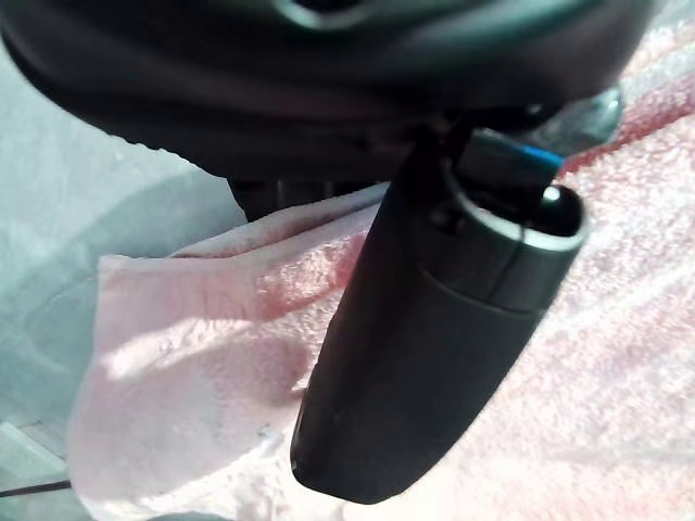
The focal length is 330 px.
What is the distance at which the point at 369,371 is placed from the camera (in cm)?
7.3

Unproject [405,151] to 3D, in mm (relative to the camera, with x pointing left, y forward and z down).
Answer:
(-10, 61, -23)

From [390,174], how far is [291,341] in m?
0.088

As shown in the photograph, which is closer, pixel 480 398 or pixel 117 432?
pixel 480 398

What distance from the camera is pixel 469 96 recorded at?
0.157 feet

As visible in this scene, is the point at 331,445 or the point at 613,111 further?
the point at 331,445

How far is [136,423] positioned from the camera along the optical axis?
0.153 metres

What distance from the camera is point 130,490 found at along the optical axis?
0.156 metres

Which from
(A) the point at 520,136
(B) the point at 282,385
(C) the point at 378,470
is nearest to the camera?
(A) the point at 520,136

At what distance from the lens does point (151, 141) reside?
0.061 meters

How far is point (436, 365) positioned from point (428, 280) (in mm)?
18

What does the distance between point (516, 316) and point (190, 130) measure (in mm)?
68

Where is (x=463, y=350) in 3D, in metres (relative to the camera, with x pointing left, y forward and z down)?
(-0.022, 0.065, 0.015)

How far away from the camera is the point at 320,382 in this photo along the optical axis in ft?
0.286

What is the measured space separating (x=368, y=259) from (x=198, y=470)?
149 mm

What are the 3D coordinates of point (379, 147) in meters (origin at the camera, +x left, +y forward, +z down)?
(-0.005, 0.060, -0.023)

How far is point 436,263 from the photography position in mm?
60

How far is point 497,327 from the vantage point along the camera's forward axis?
63mm

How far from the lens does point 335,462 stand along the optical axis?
0.088 m

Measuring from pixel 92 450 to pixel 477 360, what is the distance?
18.7 cm

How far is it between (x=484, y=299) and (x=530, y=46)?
0.038 m

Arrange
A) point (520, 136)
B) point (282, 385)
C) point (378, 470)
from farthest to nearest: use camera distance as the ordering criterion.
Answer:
point (282, 385), point (378, 470), point (520, 136)

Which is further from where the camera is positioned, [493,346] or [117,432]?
[117,432]
